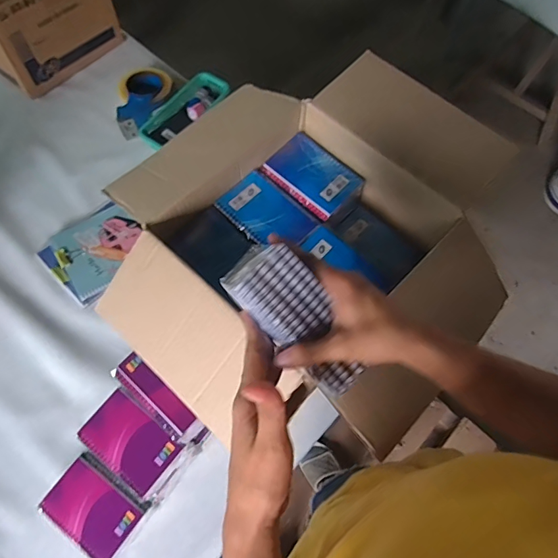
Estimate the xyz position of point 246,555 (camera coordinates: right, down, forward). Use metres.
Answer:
(-0.022, 0.182, 0.293)

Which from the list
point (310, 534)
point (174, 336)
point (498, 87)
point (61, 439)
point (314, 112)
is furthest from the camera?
point (498, 87)

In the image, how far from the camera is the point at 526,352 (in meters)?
1.871

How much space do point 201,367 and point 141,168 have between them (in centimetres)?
32.0

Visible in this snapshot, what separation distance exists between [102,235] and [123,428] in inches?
15.95

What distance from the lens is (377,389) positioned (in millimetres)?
504

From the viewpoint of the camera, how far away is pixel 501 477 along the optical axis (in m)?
0.219

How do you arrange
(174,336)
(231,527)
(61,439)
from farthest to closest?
(61,439) > (174,336) > (231,527)

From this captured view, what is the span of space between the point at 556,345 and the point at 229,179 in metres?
1.875

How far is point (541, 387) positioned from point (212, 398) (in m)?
0.342

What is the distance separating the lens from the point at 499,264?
2032 millimetres

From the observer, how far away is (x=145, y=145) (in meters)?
0.984

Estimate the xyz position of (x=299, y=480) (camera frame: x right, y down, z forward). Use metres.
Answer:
(0.066, 0.635, 1.395)

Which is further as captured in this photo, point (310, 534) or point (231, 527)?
point (310, 534)

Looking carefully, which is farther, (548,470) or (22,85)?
(22,85)

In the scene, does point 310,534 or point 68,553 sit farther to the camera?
point 68,553

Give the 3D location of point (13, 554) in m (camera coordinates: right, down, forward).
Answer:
(-0.403, 0.417, 0.676)

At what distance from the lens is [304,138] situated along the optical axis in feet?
2.259

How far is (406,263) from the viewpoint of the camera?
681mm

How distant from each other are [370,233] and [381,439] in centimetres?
32.2

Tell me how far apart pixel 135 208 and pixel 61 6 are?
2.279 ft

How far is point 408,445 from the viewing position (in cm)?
143.9

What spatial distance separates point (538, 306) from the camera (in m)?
1.983
